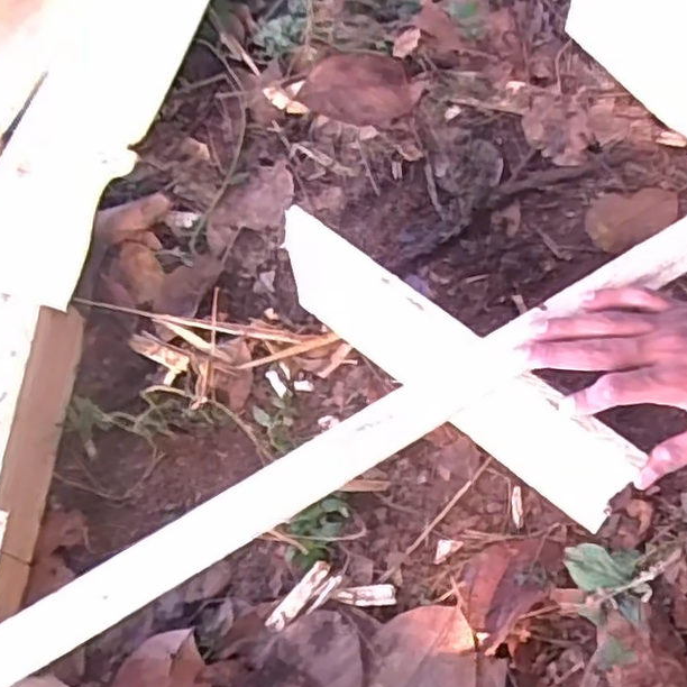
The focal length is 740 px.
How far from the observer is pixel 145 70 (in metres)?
0.716

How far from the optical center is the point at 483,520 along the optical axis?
0.564 m

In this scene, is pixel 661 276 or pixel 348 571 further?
pixel 348 571

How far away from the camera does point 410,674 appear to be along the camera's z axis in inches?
20.32

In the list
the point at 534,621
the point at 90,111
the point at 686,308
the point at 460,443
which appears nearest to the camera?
the point at 686,308

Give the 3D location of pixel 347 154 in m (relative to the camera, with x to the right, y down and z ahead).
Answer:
(0.005, -0.176, 0.709)

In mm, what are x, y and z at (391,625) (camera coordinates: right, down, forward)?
(35, 205, 528)

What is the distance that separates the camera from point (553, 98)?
69.1 cm

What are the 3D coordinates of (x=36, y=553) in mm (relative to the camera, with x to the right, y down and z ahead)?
(-231, 160, 578)

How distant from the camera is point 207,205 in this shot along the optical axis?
70.1 centimetres

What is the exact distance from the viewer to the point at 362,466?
0.473 m

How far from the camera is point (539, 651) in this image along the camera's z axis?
516 millimetres

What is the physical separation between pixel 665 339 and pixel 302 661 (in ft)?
1.091

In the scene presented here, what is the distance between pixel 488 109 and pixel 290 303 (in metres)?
0.268

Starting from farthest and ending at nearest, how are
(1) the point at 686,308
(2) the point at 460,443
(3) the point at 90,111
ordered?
(3) the point at 90,111 > (2) the point at 460,443 > (1) the point at 686,308

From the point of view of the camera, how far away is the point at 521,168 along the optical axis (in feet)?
2.240

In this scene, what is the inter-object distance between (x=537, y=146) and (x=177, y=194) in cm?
33.5

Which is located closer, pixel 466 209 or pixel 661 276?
pixel 661 276

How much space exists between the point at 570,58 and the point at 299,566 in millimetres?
532

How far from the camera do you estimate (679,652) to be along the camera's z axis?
19.25 inches

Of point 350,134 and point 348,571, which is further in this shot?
point 350,134

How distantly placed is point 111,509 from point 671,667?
0.436m

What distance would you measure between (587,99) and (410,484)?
0.399 metres
